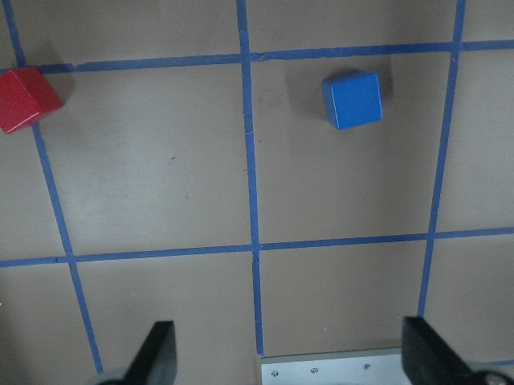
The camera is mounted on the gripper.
Keeping the blue block @ (350,94) visible while masking the red block @ (27,98), from which side of the image should a card slide in: left or right?
Answer: left
If someone meant to list the red block @ (27,98) and the blue block @ (350,94) from left to right but mistakenly went right to left, which would they name first, the red block @ (27,98) or the blue block @ (350,94)?
Answer: the blue block
